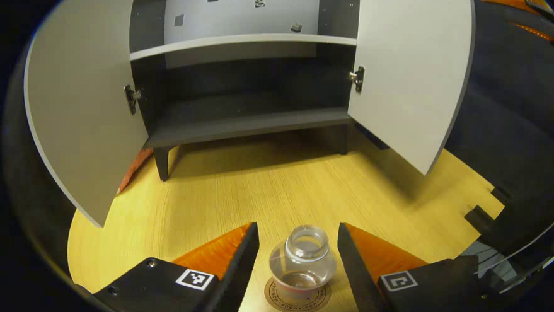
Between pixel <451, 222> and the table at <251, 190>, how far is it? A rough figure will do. 17 inches
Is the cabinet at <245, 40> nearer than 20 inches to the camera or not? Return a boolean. true
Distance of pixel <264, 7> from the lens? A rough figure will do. 19 inches
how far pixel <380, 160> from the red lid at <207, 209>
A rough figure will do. not found
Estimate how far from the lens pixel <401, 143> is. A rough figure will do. 11 inches
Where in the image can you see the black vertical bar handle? not in the image
